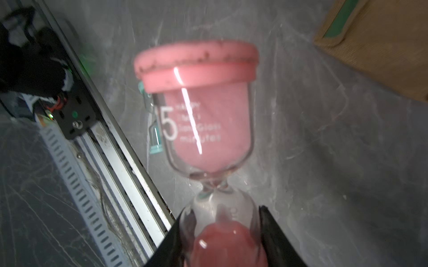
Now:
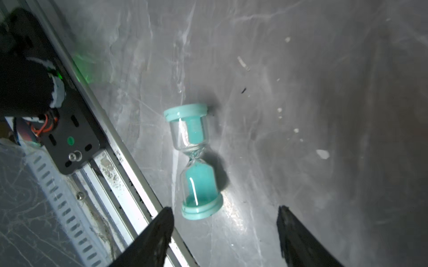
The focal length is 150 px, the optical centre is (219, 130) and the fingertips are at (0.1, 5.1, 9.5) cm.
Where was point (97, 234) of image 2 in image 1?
[90, 183]
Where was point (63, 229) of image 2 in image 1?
[64, 183]
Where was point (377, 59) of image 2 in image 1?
[277, 49]
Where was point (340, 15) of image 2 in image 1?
[253, 24]
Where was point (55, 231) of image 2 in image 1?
[58, 185]
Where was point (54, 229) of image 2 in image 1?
[58, 184]
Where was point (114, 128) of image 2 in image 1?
[107, 105]
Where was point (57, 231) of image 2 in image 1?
[60, 185]
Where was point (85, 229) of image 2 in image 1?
[81, 181]
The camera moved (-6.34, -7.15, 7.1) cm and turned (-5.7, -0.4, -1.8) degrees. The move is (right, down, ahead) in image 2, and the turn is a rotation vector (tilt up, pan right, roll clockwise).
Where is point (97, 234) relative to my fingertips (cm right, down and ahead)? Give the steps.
In image 1: (90, 183)
Lens distortion: small
Corrected for the turn = (90, 183) rotated by (5.7, 0.4, 1.8) degrees = (94, 163)
Disparity in y = 163 − 234 = -71 px
Pixels from centre = 163 − 130 = 33 px
Depth = (focal length × move down − pixels from centre × move ahead) / disparity = (150 × (-7.15) − 33 × 7.1) / (-71) = (-1072.5 − 234.3) / (-71) = -1306.8 / (-71) = 18.4 cm
Right of the camera ≈ -15.2 cm
Down from the camera ≈ 12.0 cm
Offset = (right, down, depth) − fingertips = (-15.2, 12.0, 18.4) − (0.1, 5.1, 9.5) = (-15.3, 6.9, 8.9) cm
Between the fingers? no
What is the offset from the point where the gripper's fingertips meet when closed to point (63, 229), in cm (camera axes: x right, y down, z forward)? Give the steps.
In image 1: (64, 183)
Lens distortion: small
Corrected for the turn = (64, 183) rotated by (5.7, 0.4, 1.8) degrees = (69, 162)
Disparity in y = 162 − 229 = -67 px
Pixels from centre = 162 − 130 = 32 px
Depth = (focal length × move down − pixels from centre × move ahead) / disparity = (150 × (-7.15) − 32 × 7.1) / (-67) = (-1072.5 − 227.2) / (-67) = -1299.7 / (-67) = 19.4 cm
Right of the camera ≈ -20.4 cm
Down from the camera ≈ 12.1 cm
Offset = (right, down, depth) − fingertips = (-20.4, 12.1, 19.4) − (0.1, 5.1, 9.5) = (-20.5, 7.0, 9.9) cm
Between the fingers? no
